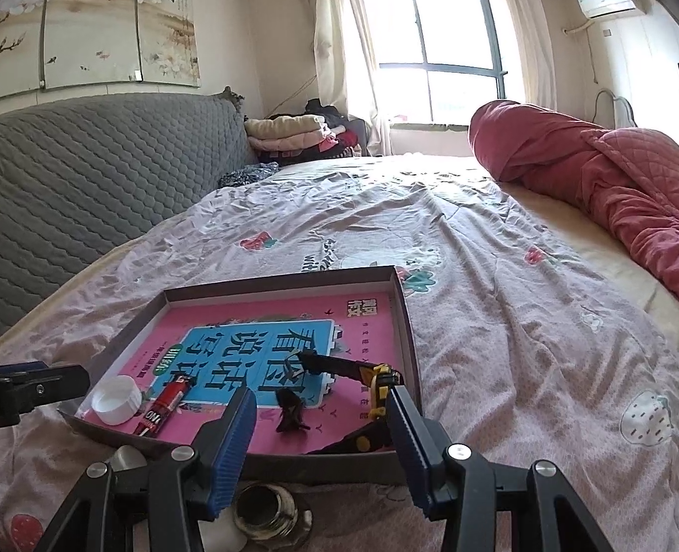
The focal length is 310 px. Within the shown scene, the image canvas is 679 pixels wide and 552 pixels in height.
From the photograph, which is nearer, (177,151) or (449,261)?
(449,261)

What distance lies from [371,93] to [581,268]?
2575 millimetres

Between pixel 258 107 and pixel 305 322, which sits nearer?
pixel 305 322

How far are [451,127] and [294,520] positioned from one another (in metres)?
3.09

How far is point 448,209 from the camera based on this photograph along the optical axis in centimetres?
61.9

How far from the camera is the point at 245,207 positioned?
31.50 inches

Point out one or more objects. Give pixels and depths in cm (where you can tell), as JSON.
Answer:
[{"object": "black hair clip", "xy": [290, 410], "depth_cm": 18.0}, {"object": "shallow brown box", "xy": [401, 316]}, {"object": "red lighter", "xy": [166, 404], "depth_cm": 19.8}, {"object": "metal ring", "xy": [267, 511]}, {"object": "grey padded headboard", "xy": [53, 185]}, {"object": "yellow-black watch", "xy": [376, 389], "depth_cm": 16.1}]

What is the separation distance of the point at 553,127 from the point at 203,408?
1022 millimetres

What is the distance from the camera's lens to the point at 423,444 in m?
0.08

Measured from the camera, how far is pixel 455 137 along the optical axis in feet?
8.39

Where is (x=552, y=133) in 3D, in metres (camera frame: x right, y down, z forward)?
(0.617, -0.438, 0.659)

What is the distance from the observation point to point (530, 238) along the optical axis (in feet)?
1.48

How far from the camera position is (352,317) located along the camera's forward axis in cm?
30.5

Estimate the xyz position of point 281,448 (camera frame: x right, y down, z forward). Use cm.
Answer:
(-3.7, 11.1, 17.2)

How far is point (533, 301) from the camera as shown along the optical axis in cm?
29.9

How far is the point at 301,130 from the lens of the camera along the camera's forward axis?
69.93 inches

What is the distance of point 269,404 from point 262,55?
3.17 m

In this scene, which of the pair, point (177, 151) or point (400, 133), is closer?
point (177, 151)
